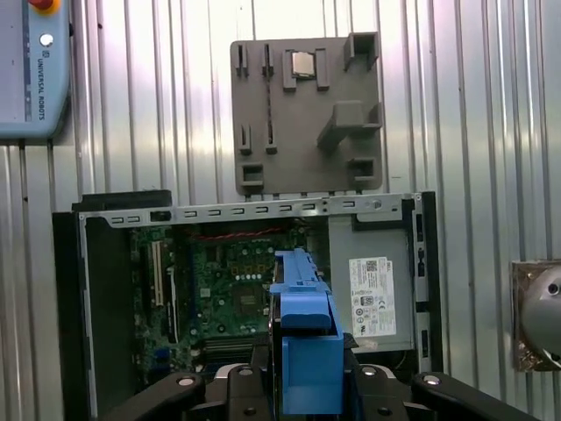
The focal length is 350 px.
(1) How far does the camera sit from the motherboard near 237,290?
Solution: 18.9 inches
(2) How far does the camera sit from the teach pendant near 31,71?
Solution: 18.0 inches
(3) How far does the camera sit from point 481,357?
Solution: 20.0 inches
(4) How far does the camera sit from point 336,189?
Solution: 19.5 inches
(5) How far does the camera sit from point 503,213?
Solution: 20.0 inches
